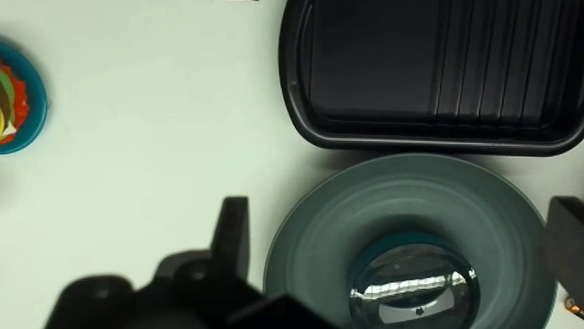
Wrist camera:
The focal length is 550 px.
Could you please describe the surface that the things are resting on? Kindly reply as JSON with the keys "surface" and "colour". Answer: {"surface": "smooth flat tabletop", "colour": "white"}
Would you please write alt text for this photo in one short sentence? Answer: A view from above of a black ribbed tray, a large grey-green round dish and a small teal bowl on a white surface, with dark gripper fingers at the edges.
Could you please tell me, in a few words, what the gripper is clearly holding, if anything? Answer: Nothing that can be clearly seen.
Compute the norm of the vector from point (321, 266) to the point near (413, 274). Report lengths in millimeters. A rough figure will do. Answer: 87 millimeters or so.
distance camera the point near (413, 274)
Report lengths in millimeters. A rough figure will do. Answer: Close to 469 millimeters.
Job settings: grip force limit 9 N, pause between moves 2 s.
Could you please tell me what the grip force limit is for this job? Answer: The grip force limit is 9 N.
